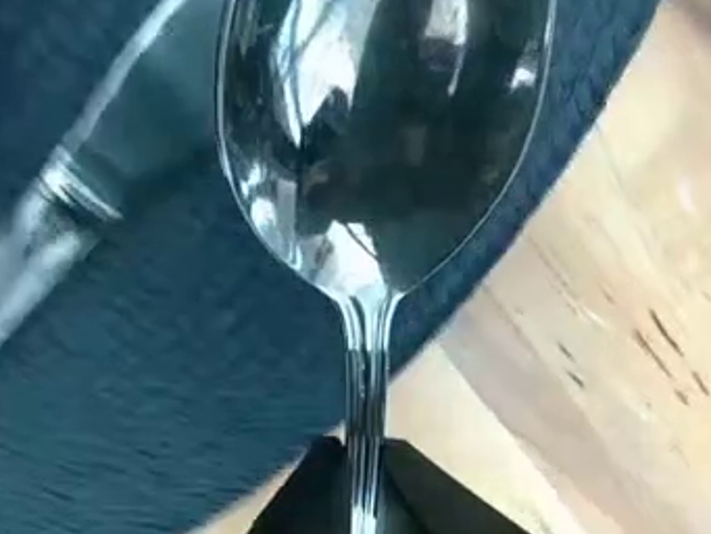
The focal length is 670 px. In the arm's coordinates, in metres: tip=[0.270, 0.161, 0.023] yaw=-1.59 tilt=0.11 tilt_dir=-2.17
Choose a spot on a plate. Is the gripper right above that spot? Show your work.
Plate: at (146, 416)
Where the gripper would land: (340, 400)
Gap right in the picture ≈ -0.036 m
Gap up in the picture ≈ -0.001 m
Picture right, in the arm's axes = (cos(yaw), sin(yaw)) = (cos(-1.59), sin(-1.59)) = (-0.019, -1.000)
Picture up, in the arm's axes = (-sin(yaw), cos(yaw)) = (1.000, -0.019)
Move = gap right · picture right + gap up · picture up = -0.036 · (-0.019, -1.000) + (-0.001) · (1.000, -0.019) = (0.000, 0.036) m
New position = tip + move = (0.270, 0.161) + (0.000, 0.036) = (0.270, 0.197) m
Length of the move = √(0.000² + 0.036²) = 0.036 m
Lined up (within 0.02 m)? 0.036 ≥ 0.02, so no
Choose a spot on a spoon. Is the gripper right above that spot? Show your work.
Spoon: at (357, 159)
Where the gripper would land: (340, 400)
Gap right in the picture ≈ 0.000 m
Gap up in the picture ≈ 0.046 m
Picture right, in the arm's axes = (cos(yaw), sin(yaw)) = (cos(-1.59), sin(-1.59)) = (-0.019, -1.000)
Picture up, in the arm's axes = (-sin(yaw), cos(yaw)) = (1.000, -0.019)
Move = gap right · picture right + gap up · picture up = 0.000 · (-0.019, -1.000) + 0.046 · (1.000, -0.019) = (0.046, -0.001) m
New position = tip + move = (0.270, 0.161) + (0.046, -0.001) = (0.316, 0.160) m
Length of the move = √(0.046² + (-0.001)²) = 0.046 m
Lined up (within 0.02 m)? 0.046 ≥ 0.02, so no
